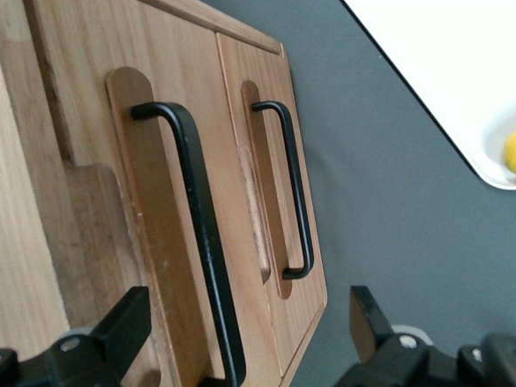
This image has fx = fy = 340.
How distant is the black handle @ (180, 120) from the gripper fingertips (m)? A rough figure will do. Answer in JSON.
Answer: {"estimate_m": 0.09}
